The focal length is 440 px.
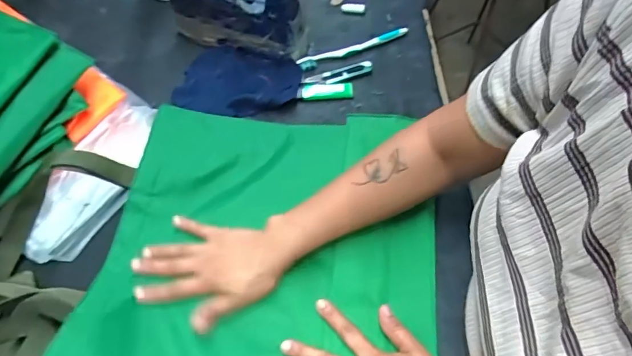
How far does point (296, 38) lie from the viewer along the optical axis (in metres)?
0.619

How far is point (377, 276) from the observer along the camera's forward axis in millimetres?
477

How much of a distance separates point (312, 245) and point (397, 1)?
45.4 cm

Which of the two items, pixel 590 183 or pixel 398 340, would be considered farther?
pixel 398 340

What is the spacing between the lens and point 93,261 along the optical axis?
0.518 meters

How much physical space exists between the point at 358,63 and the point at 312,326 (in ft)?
1.222

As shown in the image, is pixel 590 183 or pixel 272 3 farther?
pixel 272 3

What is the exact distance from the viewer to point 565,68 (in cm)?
26.6

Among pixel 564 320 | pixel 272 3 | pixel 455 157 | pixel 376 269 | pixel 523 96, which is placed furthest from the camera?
pixel 272 3

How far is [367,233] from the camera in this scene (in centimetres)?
48.7

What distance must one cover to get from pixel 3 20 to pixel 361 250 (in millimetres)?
486

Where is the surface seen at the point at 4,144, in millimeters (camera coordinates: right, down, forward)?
(-344, -37, 481)

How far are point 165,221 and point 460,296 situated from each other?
0.345 m

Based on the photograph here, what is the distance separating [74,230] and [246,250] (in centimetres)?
21.5

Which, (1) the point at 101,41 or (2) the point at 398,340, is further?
(1) the point at 101,41

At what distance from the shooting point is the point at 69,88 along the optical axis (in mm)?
534

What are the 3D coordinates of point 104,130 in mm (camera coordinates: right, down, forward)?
(-264, -59, 544)

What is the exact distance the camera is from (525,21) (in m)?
1.323

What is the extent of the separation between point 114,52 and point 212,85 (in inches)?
7.62

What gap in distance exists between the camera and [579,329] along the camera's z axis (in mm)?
227

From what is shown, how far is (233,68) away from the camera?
622mm

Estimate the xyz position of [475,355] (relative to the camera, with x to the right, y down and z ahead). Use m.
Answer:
(0.137, 0.152, 0.375)

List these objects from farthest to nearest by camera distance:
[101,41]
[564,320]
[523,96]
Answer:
[101,41], [523,96], [564,320]
